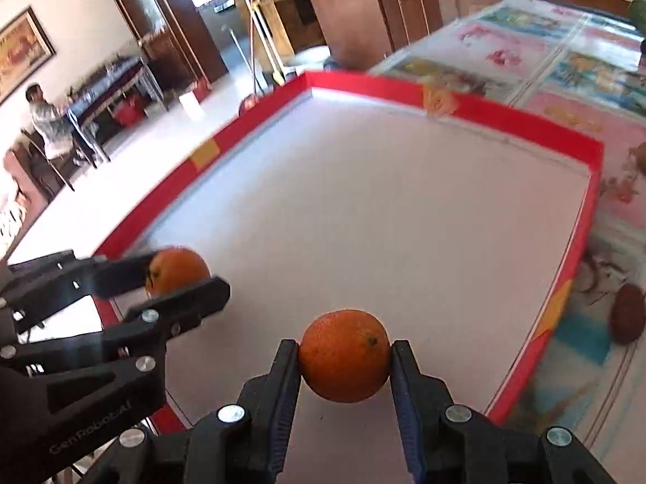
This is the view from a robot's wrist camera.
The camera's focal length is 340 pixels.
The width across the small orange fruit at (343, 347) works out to thirty-one millimetres.
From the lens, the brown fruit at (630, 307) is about one hundred ten millimetres away.
